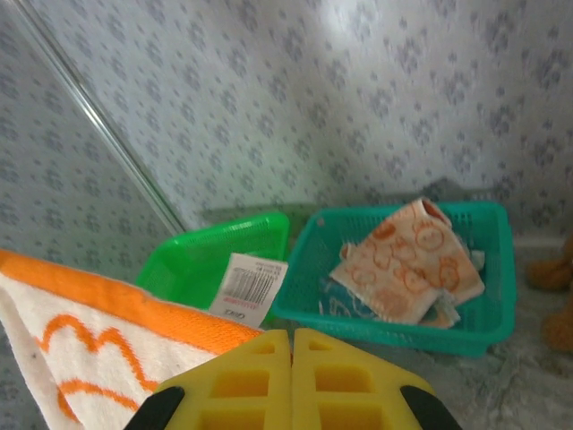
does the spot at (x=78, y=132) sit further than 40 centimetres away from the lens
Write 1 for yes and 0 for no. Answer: 1
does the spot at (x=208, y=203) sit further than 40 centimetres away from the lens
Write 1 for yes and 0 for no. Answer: 1
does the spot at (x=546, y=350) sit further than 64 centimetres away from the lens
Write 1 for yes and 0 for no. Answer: 0
